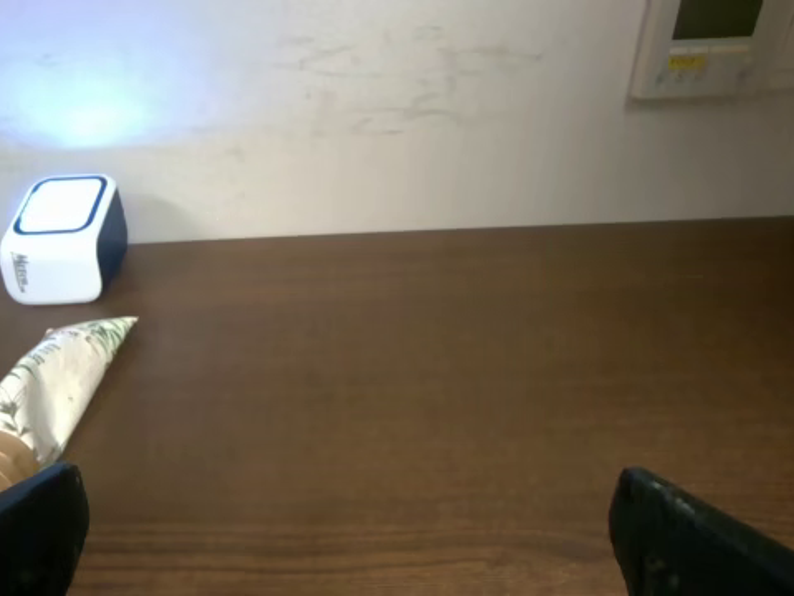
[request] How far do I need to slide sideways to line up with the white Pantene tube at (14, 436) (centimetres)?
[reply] 18.7 cm to the left
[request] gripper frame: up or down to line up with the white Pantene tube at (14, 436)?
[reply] down
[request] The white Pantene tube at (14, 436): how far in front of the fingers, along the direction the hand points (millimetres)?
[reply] 165 mm
